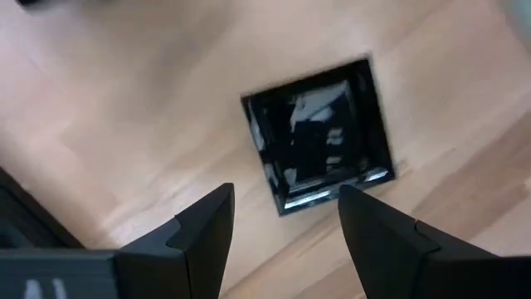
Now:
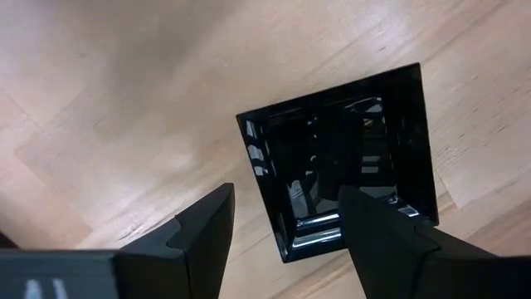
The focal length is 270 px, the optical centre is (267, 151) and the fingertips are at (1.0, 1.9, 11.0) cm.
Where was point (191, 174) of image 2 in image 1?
[203, 150]
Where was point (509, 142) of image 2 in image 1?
[445, 118]
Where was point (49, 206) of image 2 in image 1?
[85, 183]
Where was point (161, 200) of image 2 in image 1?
[179, 174]
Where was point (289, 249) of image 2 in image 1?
[283, 208]
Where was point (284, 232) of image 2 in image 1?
[280, 194]
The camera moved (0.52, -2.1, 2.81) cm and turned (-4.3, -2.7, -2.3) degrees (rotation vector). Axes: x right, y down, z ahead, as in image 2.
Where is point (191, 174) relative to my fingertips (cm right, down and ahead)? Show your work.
Match in image 1: (203, 150)
Lens distortion: small
Without the rotation = (203, 150) rotated by (4.3, 2.7, 2.3) degrees = (217, 128)
Disparity in y = 128 − 174 = -46 px
Pixels from centre = 128 − 151 = -23 px
Depth = (focal length × move down − pixels from centre × move ahead) / disparity = (270 × (-2.1) − (-23) × 2.81) / (-46) = (-567 − (-64.63)) / (-46) = -502.37 / (-46) = 10.9 cm
Right of the camera = (x − centre x) × depth / focal length = (191 − 267) × 10.9 / 270 = -3.1 cm
Down from the camera = (y − centre y) × depth / focal length = (174 − 151) × 10.9 / 270 = 0.9 cm
Offset = (right, down, depth) − fingertips = (-3.1, 0.9, 10.9) − (1.0, 1.9, 11.0) = (-4.1, -1.0, -0.1) cm
Between the fingers? maybe
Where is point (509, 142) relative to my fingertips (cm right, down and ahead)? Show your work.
Match in image 1: (445, 118)
Lens distortion: small
Without the rotation = (445, 118) rotated by (4.3, 2.7, 2.3) degrees = (468, 104)
Disparity in x = 468 − 509 = -41 px
Pixels from centre = 468 − 267 = 201 px
Depth = (focal length × move right − pixels from centre × move ahead) / disparity = (270 × 0.52 − 201 × 2.81) / (-41) = (140.4 − 564.81) / (-41) = -424.41 / (-41) = 10.4 cm
Right of the camera ≈ 9.5 cm
Down from the camera ≈ -0.4 cm
Offset = (right, down, depth) − fingertips = (9.5, -0.4, 10.4) − (1.0, 1.9, 11.0) = (8.5, -2.3, -0.6) cm
Between the fingers? no
